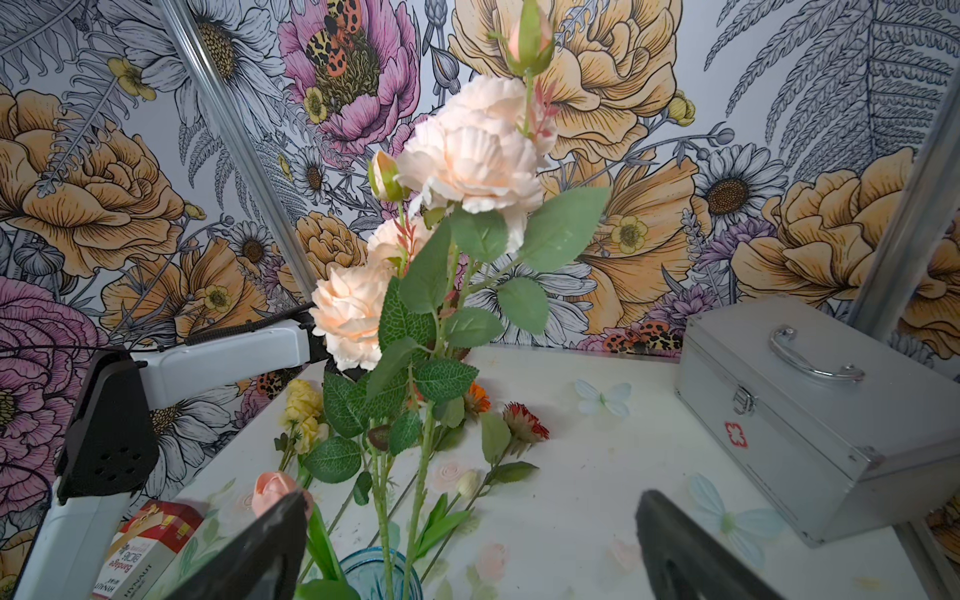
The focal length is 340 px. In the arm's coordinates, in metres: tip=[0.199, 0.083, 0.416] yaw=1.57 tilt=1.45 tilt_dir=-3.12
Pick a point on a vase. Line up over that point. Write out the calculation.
Vase: at (361, 565)
Going straight down, the gripper lands: below the picture
Offset right in the picture ≈ -0.137 m
Offset up in the picture ≈ 0.075 m
Picture right, in the arm's axes = (cos(yaw), sin(yaw)) = (cos(1.57), sin(1.57)) = (0.001, 1.000)
Picture up, in the arm's axes = (-sin(yaw), cos(yaw)) = (-1.000, 0.001)
Move = offset right * picture right + offset up * picture up = -0.137 * (0.001, 1.000) + 0.075 * (-1.000, 0.001) = (-0.075, -0.137) m
New position = tip + move = (0.199, 0.083) + (-0.075, -0.137) = (0.124, -0.054) m
Length of the move = sqrt((-0.075)^2 + (-0.137)^2) = 0.156 m
Lined up already (within 0.02 m)? 0.156 >= 0.02, so no
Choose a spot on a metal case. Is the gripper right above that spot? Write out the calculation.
Metal case: at (841, 436)
Going straight down, the gripper lands: below the picture
Offset right in the picture ≈ 0.326 m
Offset up in the picture ≈ 0.170 m
Picture right, in the arm's axes = (cos(yaw), sin(yaw)) = (cos(1.57), sin(1.57)) = (0.001, 1.000)
Picture up, in the arm's axes = (-sin(yaw), cos(yaw)) = (-1.000, 0.001)
Move = offset right * picture right + offset up * picture up = 0.326 * (0.001, 1.000) + 0.170 * (-1.000, 0.001) = (-0.170, 0.326) m
New position = tip + move = (0.199, 0.083) + (-0.170, 0.326) = (0.029, 0.409) m
Length of the move = sqrt((-0.170)^2 + 0.326^2) = 0.368 m
Lined up (within 0.02 m)? 0.368 >= 0.02, so no
